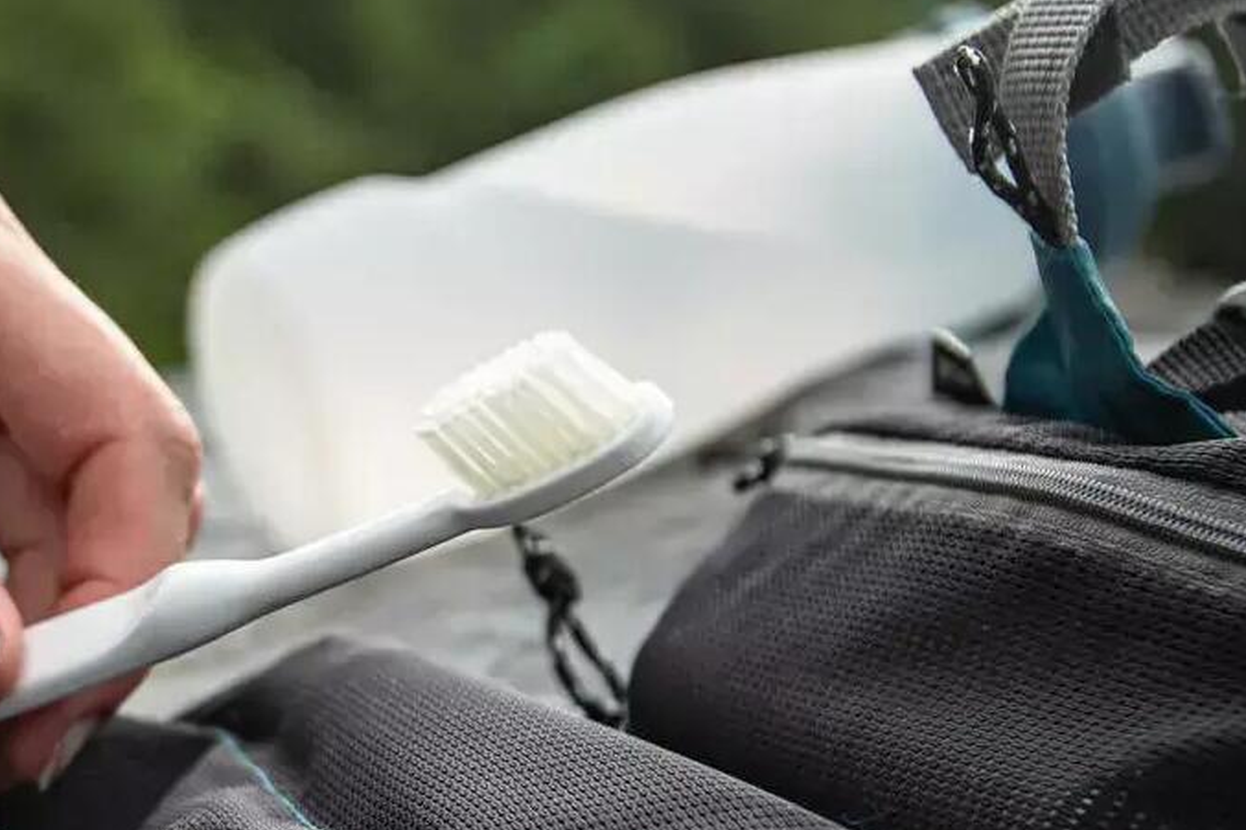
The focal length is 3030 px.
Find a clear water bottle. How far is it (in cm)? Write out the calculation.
Pixel: (645, 262)
Edges: (201, 376), (1222, 107)
Apparent size = √((1222 − 201)² + (376 − 107)²) = 1056 px
Actual size ≈ 25.1 cm
Distance = focal length × actual size ÷ apparent size = 3030 × 25.1 ÷ 1056 = 72.0 cm
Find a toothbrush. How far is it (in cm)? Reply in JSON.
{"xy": [466, 427], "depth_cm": 45.0}
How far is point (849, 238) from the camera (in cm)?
71.5
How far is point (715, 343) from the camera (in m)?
0.716
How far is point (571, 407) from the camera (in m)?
0.445
